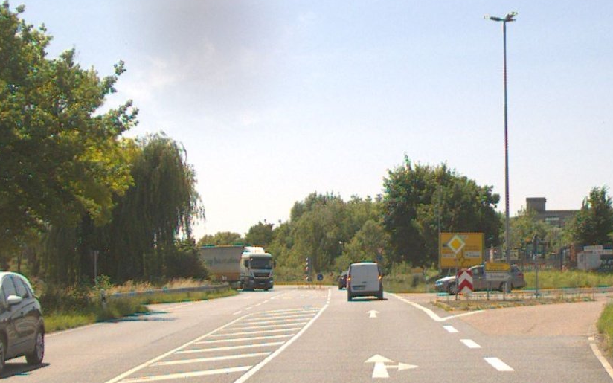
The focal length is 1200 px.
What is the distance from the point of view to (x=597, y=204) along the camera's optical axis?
77.4 m

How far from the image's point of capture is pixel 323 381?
16611 mm

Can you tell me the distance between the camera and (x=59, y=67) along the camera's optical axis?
1858 inches

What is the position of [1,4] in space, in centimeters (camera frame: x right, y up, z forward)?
(-1118, 651, 4599)

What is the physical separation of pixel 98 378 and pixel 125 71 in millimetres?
30901

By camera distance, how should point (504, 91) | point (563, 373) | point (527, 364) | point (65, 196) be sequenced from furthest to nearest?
1. point (504, 91)
2. point (65, 196)
3. point (527, 364)
4. point (563, 373)

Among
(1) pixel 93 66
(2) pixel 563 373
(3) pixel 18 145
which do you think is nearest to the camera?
(2) pixel 563 373

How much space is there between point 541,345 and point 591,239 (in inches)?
2205

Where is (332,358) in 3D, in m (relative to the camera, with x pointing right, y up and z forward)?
(0.47, -2.79, 21.03)

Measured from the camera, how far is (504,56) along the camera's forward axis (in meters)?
59.5

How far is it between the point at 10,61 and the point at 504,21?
25.1 meters

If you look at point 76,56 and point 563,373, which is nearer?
point 563,373

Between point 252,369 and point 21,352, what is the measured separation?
3937 mm

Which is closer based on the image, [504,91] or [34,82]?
[34,82]

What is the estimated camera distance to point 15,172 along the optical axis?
42630mm

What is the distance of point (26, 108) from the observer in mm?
50333

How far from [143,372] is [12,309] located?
2.59 metres

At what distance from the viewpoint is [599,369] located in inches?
693

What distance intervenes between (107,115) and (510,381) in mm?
32788

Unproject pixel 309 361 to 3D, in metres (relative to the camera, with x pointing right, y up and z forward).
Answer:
(0.04, -2.75, 20.35)

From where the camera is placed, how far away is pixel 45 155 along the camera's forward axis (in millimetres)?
44238

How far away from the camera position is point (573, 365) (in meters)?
18.3
